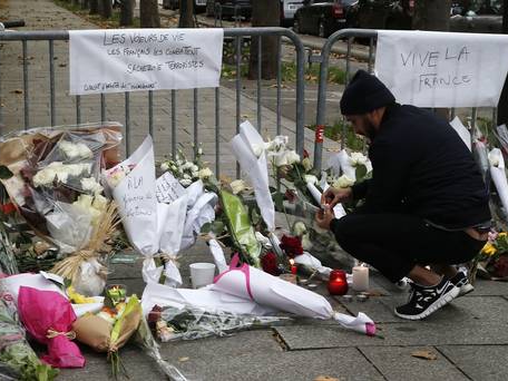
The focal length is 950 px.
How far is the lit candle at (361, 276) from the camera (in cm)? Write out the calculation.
Opposite edges: (363, 264), (363, 291)
Actual size ≈ 15.2 cm
Size in pixels = 291 - 264 = 27 px
Depth = focal length × actual size / size in pixels = 950 × 15.2 / 27 = 534.8 cm
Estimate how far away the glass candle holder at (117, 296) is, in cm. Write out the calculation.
Opposite edges: (105, 295), (127, 295)
Actual size ≈ 10.8 cm
Size in pixels = 127 - 105 = 22 px
Depth = focal length × actual size / size in pixels = 950 × 10.8 / 22 = 466.4 cm
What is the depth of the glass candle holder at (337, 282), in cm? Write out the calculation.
Opposite edges: (337, 269), (337, 295)
Actual size ≈ 14.7 cm
Size in pixels = 295 - 269 = 26 px
Depth = focal length × actual size / size in pixels = 950 × 14.7 / 26 = 537.1 cm
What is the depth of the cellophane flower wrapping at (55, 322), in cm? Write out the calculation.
Opposite edges: (42, 289), (59, 368)
Actual size ≈ 36.6 cm
Size in pixels = √((59 - 42)² + (368 - 289)²) = 81 px
Depth = focal length × actual size / size in pixels = 950 × 36.6 / 81 = 429.3 cm
